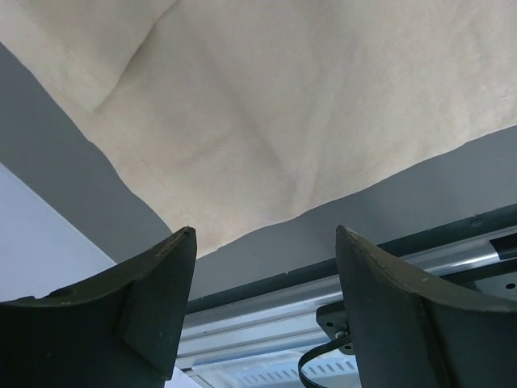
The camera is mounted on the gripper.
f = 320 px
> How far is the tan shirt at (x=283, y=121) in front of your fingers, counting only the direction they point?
About 7.1 centimetres
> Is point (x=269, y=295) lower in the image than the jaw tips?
Yes
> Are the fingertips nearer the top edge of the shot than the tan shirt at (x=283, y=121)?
No
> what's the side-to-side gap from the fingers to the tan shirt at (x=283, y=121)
Right: 1.0 centimetres
